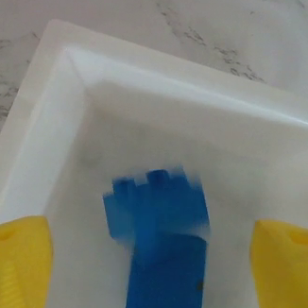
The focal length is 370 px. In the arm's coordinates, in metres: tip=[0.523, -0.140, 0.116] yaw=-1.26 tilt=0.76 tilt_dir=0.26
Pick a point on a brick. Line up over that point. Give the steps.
Brick: at (159, 211)
Where the gripper would land: (146, 230)
Gap right in the image ~ 0.005 m
Gap up in the image ~ 0.007 m
Image right, in the arm's axes = (cos(yaw), sin(yaw)) = (cos(-1.26), sin(-1.26)) = (0.306, -0.952)
Image up, in the arm's axes = (-sin(yaw), cos(yaw)) = (0.952, 0.306)
Move = gap right * image right + gap up * image up = 0.005 * (0.306, -0.952) + 0.007 * (0.952, 0.306) = (0.008, -0.003) m
New position = tip + move = (0.523, -0.140) + (0.008, -0.003) = (0.531, -0.143) m
Length of the move = sqrt(0.008**2 + (-0.003)**2) = 0.009 m
Already lined up (within 0.02 m)? 0.009 < 0.02, so yes
